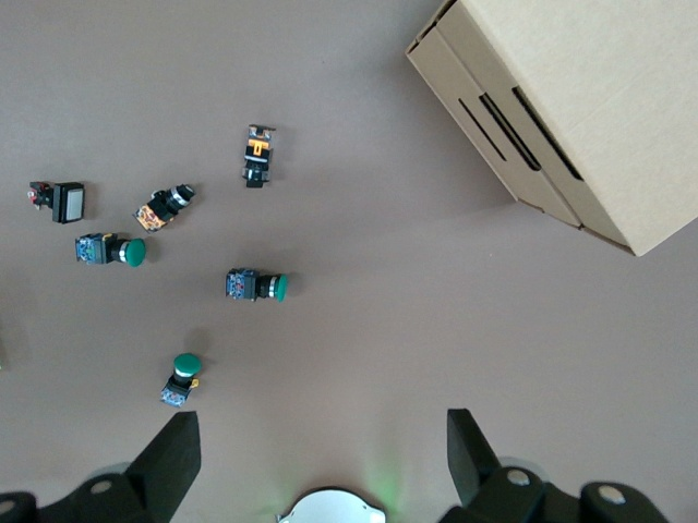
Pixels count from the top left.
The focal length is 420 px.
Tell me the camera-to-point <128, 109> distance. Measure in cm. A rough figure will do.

Approx. 52 cm

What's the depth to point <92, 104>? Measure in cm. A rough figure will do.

Approx. 52 cm

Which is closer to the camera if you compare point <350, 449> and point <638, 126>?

Point <638, 126>

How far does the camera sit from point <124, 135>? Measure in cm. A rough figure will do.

Approx. 53 cm

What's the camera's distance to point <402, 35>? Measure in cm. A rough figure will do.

Approx. 50 cm

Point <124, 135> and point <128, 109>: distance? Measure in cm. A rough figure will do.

Approx. 3 cm

